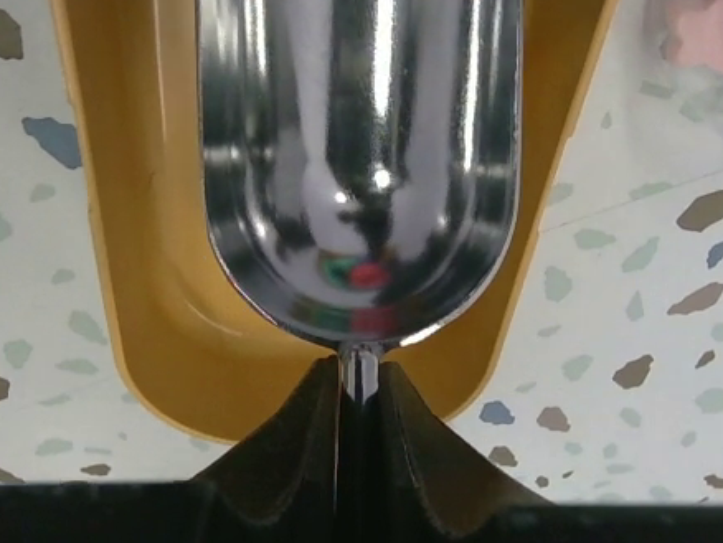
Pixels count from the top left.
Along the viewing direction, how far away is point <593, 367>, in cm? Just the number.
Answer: 25.3
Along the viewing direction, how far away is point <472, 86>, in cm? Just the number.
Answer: 12.1
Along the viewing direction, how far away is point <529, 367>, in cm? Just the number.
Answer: 25.1
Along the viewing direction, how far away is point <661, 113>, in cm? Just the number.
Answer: 18.5
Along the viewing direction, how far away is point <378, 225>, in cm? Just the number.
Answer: 12.7
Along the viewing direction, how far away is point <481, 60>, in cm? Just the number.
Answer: 11.8
